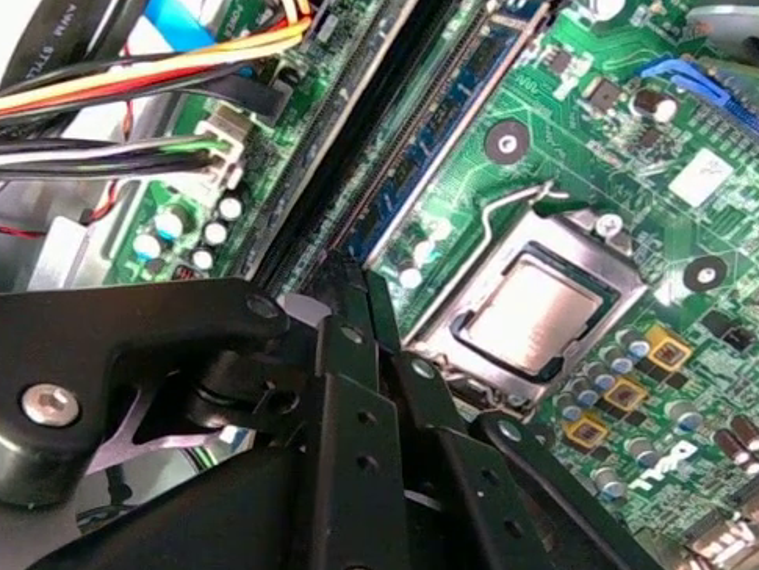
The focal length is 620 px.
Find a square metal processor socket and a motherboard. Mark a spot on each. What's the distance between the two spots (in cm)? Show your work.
Square metal processor socket: pixel (529, 339), depth ≈ 19.1 cm
Motherboard: pixel (568, 187), depth ≈ 17.2 cm
Offset across the image ≈ 4.3 cm
Depth offset = 19.1 − 17.2 = 1.9 cm
Total distance = √(offset across the image² + depth offset²) = √(4.3² + 1.9²) = 4.7 cm
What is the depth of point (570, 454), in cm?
22.1
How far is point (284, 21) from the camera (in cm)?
12.8
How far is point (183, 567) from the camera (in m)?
0.067
